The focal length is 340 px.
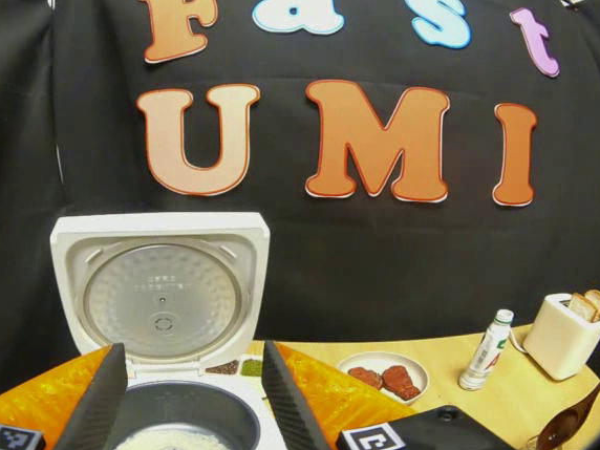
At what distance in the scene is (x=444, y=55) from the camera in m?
0.75

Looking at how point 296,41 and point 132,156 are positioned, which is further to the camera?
point 132,156

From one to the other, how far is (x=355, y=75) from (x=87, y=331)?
0.83 metres

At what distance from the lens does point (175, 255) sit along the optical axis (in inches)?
13.09

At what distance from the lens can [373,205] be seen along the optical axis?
0.83 m

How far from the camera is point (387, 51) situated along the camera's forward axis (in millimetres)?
753

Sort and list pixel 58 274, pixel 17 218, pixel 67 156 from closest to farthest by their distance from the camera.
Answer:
pixel 58 274, pixel 17 218, pixel 67 156

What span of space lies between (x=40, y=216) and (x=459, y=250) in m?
1.18

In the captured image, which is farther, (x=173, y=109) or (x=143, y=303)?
(x=173, y=109)

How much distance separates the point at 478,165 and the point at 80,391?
945 mm

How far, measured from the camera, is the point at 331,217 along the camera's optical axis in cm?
83.5

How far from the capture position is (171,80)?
2.543 feet

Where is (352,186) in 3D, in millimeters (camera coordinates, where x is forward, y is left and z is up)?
(816, -133, 105)

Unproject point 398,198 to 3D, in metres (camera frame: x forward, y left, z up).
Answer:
(0.822, -0.251, 0.070)

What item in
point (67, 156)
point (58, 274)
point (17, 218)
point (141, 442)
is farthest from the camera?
point (67, 156)

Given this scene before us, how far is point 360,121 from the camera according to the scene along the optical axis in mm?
781

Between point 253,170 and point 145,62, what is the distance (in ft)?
1.57

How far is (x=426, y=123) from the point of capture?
2.566 ft

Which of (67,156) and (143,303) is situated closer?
(143,303)

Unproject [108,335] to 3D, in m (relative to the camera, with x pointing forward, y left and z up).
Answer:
(0.353, 0.231, -0.165)

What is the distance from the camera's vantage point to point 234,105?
0.78 m

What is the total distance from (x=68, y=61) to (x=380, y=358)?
1316 mm

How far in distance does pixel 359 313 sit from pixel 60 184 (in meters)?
1.00
